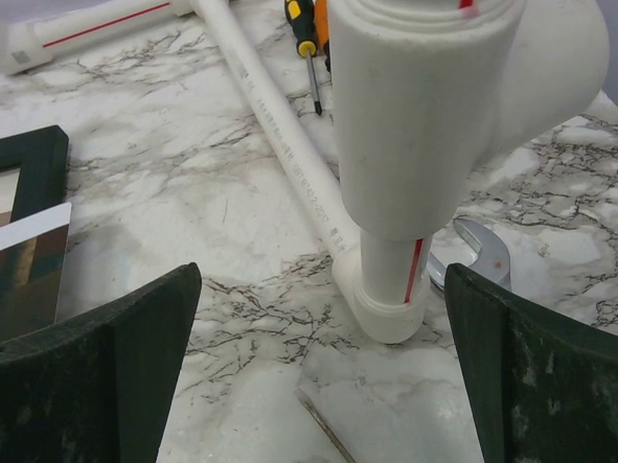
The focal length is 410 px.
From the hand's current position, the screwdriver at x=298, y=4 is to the left.
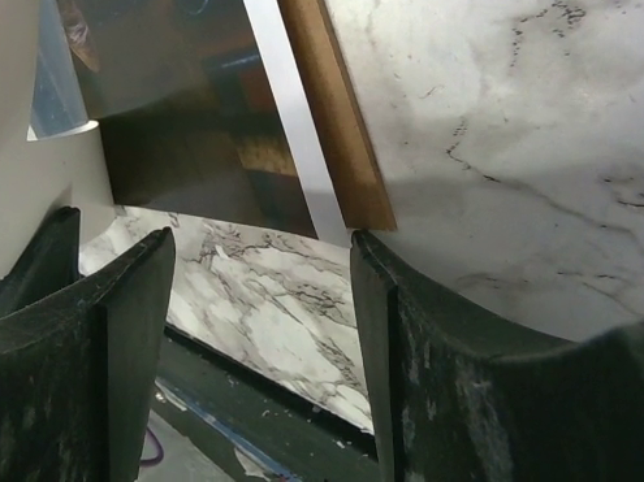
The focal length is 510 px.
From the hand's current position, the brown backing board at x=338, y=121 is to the right.
